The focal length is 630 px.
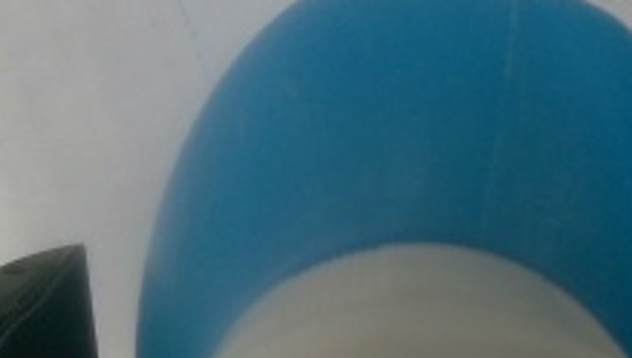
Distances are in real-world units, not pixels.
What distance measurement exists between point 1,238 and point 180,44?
104mm

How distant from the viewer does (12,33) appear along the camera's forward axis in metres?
0.218

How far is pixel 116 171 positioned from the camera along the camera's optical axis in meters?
0.227

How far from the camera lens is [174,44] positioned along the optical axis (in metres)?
0.215

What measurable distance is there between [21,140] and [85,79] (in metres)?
0.034

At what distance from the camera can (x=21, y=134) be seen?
226 millimetres

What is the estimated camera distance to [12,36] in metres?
0.218

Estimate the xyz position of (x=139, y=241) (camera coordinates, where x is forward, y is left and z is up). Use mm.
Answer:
(232, 66, -23)

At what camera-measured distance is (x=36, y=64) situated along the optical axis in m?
0.220

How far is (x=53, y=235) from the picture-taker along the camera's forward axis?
234 millimetres

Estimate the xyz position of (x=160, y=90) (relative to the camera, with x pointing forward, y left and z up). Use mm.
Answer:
(219, 54, 30)

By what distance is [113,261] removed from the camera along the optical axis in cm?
23.5

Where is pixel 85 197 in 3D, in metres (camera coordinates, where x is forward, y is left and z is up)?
(0.230, 0.086, -0.007)

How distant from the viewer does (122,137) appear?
0.223m
